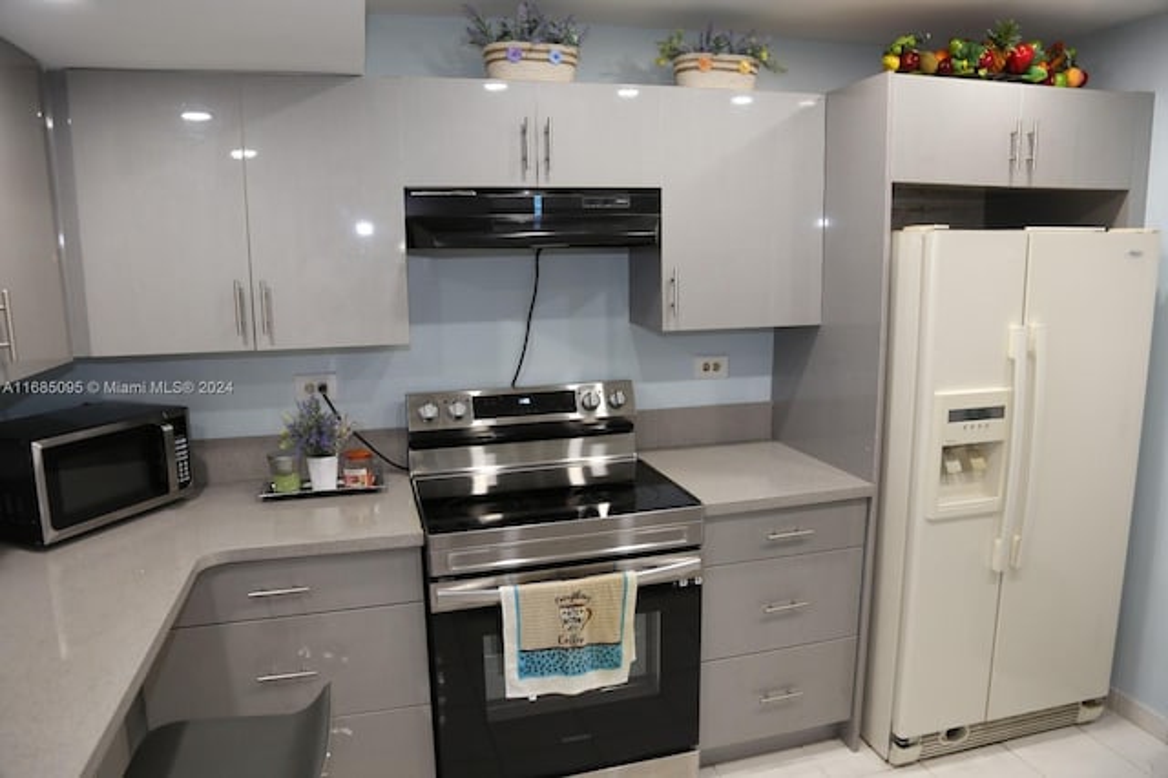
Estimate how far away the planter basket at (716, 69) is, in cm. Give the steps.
Endpoints: (673, 67), (758, 73)
Physical size ≈ 26.1 cm
Apparent size = √((758 - 673)² + (73 - 67)²) = 85 px
Focal length ≈ 780 px
Distance from the camera = focal length × physical size / apparent size = 780 × 26.1 / 85 = 239.5 cm
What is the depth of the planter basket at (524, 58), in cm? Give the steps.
Endpoints: (482, 58), (578, 63)
Physical size ≈ 27.3 cm
Apparent size = √((578 - 482)² + (63 - 58)²) = 96 px
Distance from the camera = focal length × physical size / apparent size = 780 × 27.3 / 96 = 221.8 cm
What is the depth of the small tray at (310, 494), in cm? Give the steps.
Endpoints: (260, 492), (381, 492)
Physical size ≈ 35.6 cm
Apparent size = 381 - 260 = 121 px
Distance from the camera = focal length × physical size / apparent size = 780 × 35.6 / 121 = 229.5 cm
